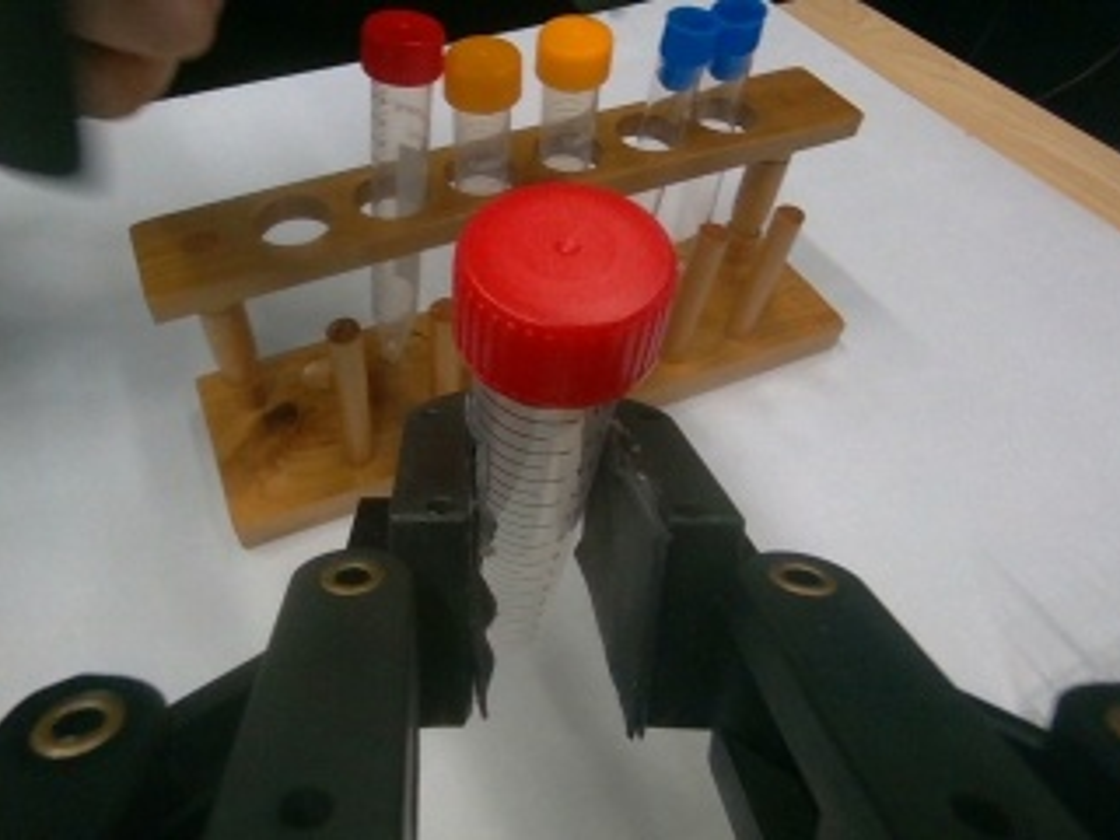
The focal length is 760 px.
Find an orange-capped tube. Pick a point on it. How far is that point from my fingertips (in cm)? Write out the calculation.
Where the fingertips would meet: pixel (517, 463), depth ≈ 11.2 cm
Orange-capped tube: pixel (481, 61), depth ≈ 19.6 cm
Ahead = object depth - fingertip depth = 19.6 - 11.2 = 8.4 cm
Right of the fingertips ≈ -0.3 cm
Down from the fingertips ≈ -9.9 cm
Distance = √(ahead² + right² + down²) = √(8.4² + (-0.3)² + (-9.9)²) = 13.0 cm
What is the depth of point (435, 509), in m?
0.073
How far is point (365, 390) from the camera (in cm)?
22.3
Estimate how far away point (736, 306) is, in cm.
27.6
